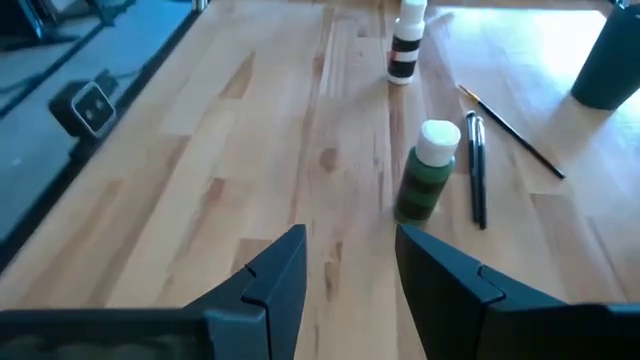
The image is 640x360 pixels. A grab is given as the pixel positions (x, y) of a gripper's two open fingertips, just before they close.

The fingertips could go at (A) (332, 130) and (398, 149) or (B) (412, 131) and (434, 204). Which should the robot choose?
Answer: B

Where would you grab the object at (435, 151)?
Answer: [[393, 152], [465, 176]]

